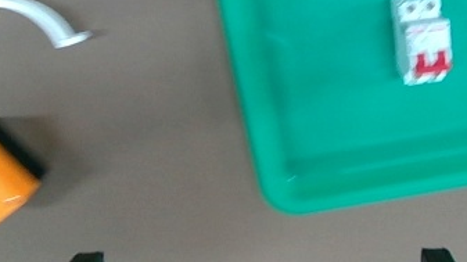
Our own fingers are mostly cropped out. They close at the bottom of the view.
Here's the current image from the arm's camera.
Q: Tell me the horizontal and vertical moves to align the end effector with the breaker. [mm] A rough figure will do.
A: Move 117 mm right and 47 mm up to align with the breaker.
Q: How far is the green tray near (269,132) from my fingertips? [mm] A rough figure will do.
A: 361 mm.
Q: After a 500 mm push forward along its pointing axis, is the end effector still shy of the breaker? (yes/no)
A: No
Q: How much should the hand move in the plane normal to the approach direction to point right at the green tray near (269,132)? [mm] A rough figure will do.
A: Aligning the claw with the green tray near (269,132) in the tool frame takes 14 mm left and 48 mm down.
